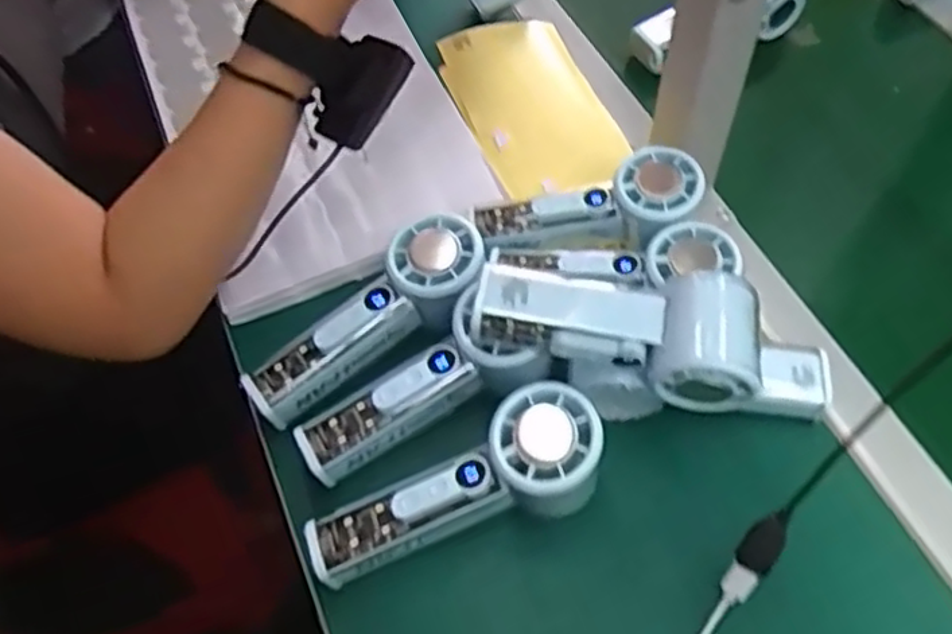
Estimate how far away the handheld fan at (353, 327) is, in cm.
46.4
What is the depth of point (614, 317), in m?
0.400
